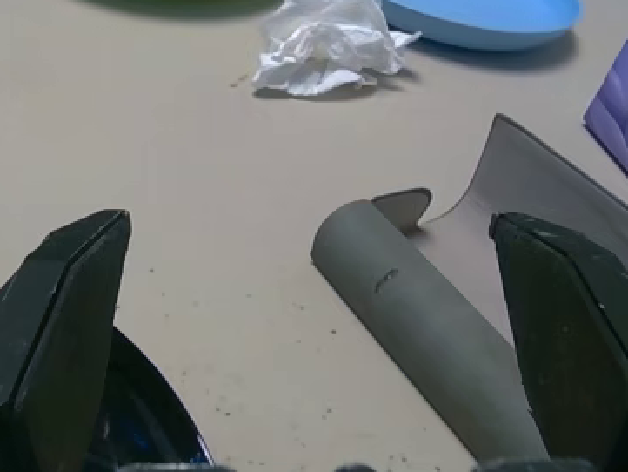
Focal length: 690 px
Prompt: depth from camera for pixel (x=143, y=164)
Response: 27.9 centimeters

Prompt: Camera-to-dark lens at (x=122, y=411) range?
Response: 18.5 centimeters

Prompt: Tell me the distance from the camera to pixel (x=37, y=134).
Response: 27.3 centimeters

